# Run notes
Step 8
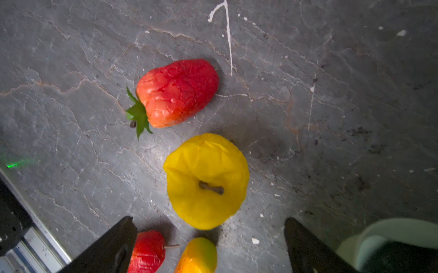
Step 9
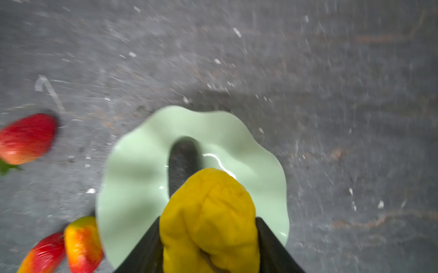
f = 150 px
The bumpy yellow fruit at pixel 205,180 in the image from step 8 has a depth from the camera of 0.106 m.
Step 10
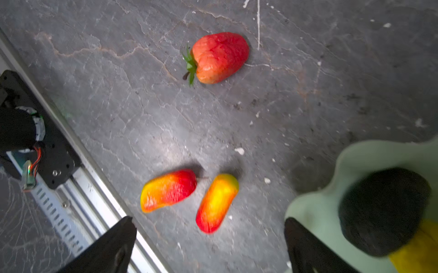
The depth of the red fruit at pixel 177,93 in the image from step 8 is 0.122 m.
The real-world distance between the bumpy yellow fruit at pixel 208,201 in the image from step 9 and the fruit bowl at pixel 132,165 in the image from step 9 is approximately 0.159 m.
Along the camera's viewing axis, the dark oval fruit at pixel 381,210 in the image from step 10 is 0.151 m out.
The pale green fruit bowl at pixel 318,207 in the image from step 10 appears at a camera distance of 0.187 m.
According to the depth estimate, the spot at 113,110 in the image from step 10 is 0.241 m from the camera.
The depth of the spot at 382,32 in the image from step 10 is 0.174 m.
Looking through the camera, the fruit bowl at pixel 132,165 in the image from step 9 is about 0.200 m away.
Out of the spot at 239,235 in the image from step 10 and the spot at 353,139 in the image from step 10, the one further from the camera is the spot at 239,235 in the image from step 10.
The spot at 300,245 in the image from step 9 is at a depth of 0.235 m.
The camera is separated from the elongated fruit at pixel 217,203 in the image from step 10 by 0.186 m.
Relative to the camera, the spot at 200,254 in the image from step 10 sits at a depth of 0.230 m.
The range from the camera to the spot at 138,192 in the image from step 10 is 0.242 m.
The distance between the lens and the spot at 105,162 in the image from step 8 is 0.185 m.
